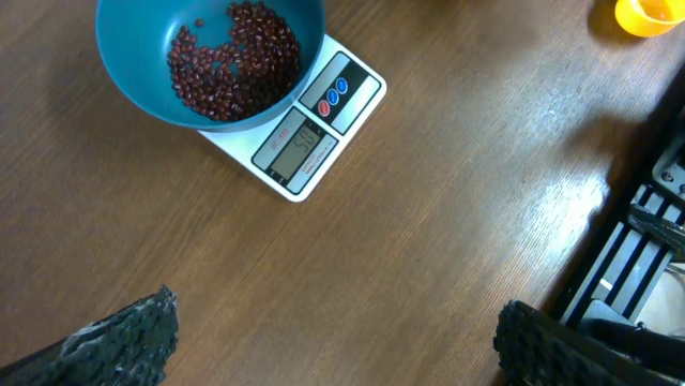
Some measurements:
Operator: Forward gap along the gripper's pointing direction between gripper tips and the scale @ (289, 150)?
Robot: 242 mm.
Operator: Do I correct left or right to get aligned with the scale @ (289, 150)?
Robot: Left.
